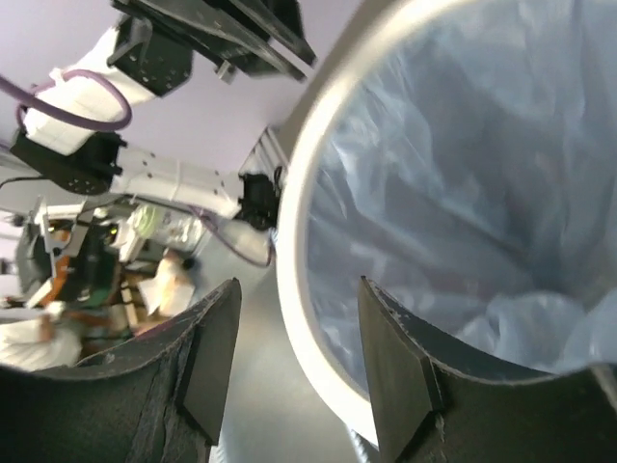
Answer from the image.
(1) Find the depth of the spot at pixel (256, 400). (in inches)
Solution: 28.2 inches
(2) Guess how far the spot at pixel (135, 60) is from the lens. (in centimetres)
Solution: 33.9 centimetres
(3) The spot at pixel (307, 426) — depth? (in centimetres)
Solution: 60.3 centimetres
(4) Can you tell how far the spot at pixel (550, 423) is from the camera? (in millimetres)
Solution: 40 millimetres
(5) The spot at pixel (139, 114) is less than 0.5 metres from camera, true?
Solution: Nope
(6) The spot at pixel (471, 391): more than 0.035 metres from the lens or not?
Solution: Yep
